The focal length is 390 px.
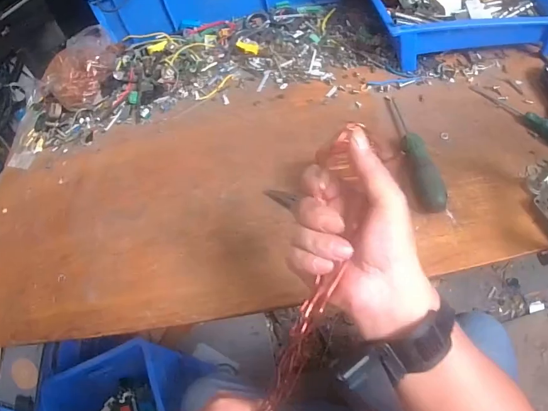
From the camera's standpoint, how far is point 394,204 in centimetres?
24.4

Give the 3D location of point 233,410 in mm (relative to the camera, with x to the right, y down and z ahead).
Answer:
(-40, 171, 295)

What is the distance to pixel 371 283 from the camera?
0.245m

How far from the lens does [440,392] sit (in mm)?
241

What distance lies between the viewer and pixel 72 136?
0.666 meters

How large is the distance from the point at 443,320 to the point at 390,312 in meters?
0.042

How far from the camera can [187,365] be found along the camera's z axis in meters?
0.886

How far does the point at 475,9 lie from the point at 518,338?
88.6 centimetres

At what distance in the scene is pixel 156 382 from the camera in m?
0.729

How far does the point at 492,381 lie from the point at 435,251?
7.13 inches

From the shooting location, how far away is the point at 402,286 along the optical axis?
0.800ft

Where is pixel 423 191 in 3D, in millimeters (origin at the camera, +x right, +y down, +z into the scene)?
(174, -19, 433)

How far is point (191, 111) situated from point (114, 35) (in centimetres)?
28.0

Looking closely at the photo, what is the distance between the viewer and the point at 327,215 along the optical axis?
24.6 cm

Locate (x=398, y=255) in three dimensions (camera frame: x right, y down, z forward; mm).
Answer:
(81, 32, 243)

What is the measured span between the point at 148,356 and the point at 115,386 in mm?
323

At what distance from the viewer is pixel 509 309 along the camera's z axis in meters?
0.961
